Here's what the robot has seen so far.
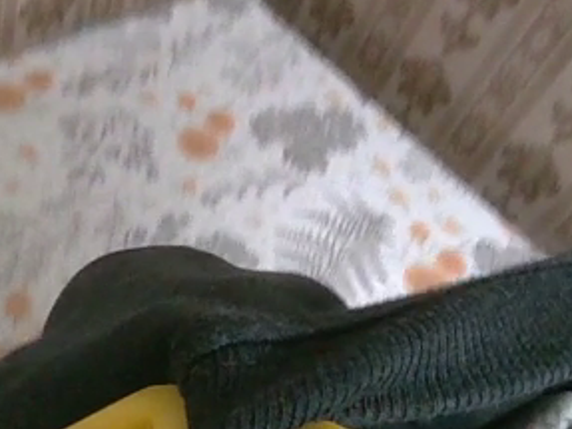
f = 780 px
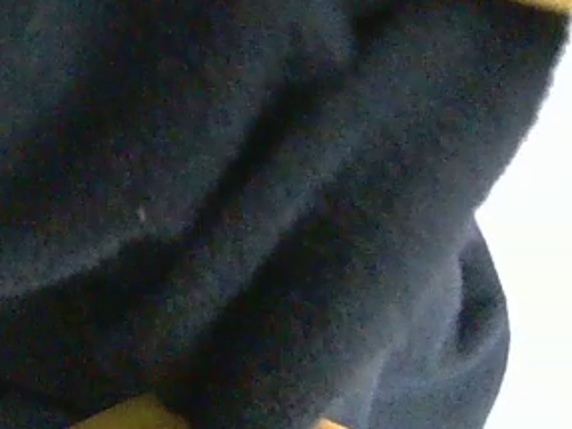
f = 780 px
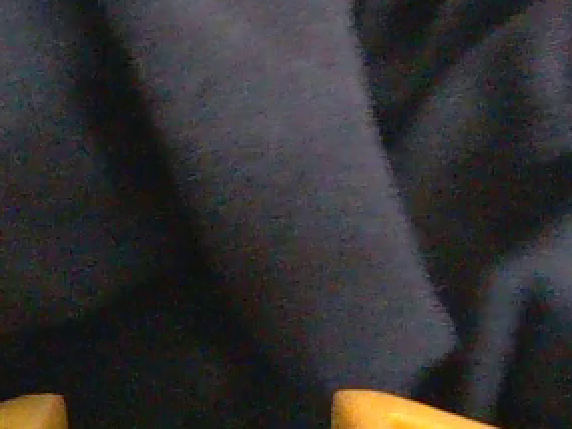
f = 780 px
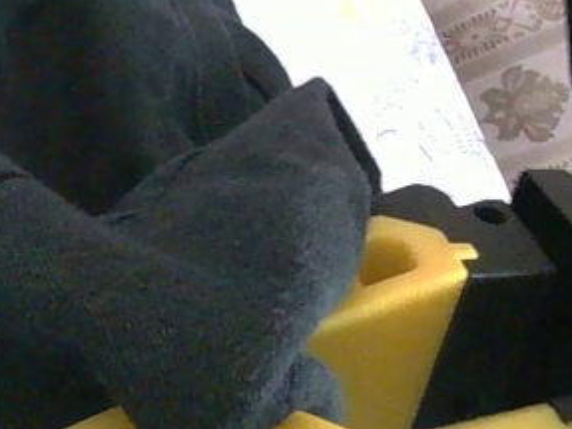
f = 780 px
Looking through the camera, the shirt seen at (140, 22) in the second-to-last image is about 0.086 m away.
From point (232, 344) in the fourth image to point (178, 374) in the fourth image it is 0.006 m.
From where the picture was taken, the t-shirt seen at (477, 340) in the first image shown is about 0.092 m away.
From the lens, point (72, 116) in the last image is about 0.240 m away.
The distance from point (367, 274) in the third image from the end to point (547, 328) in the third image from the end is 0.261 m.
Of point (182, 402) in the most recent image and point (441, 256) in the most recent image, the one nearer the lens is point (182, 402) in the most recent image.
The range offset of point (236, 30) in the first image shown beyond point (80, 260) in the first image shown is 0.243 m.
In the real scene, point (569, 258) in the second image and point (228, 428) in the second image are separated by 0.289 m, point to point.
